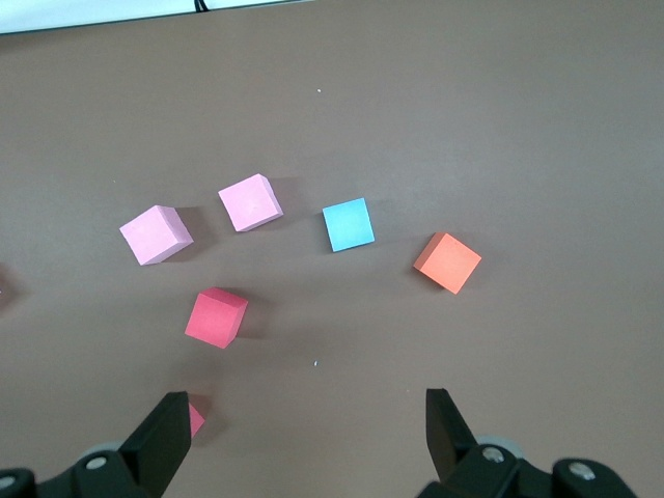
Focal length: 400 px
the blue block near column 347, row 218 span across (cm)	5.7
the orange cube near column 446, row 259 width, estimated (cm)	6.8
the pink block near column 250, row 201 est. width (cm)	6.6
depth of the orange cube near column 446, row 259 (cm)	53.5
